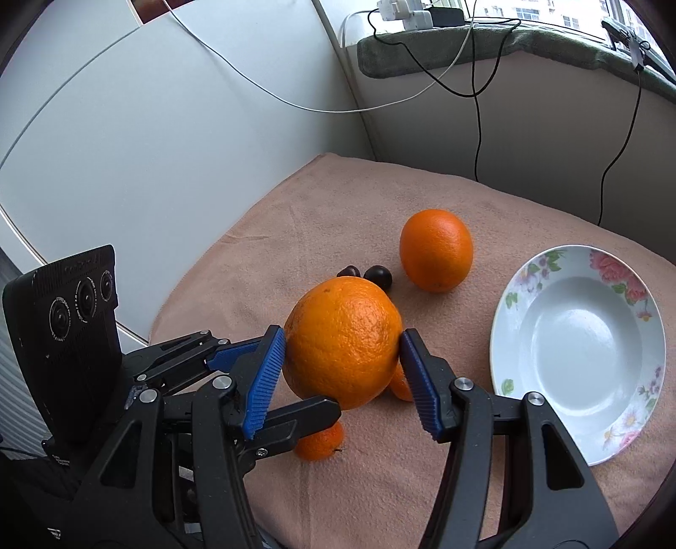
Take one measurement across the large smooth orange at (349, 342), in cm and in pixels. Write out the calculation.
True size ~ 5.7 cm
Edges: (284, 325), (397, 356)
Size in the image = sqrt((397 - 284)**2 + (356 - 325)**2) = 117 px
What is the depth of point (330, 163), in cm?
44.0
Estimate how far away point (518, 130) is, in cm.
28.7
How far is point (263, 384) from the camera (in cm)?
8.3
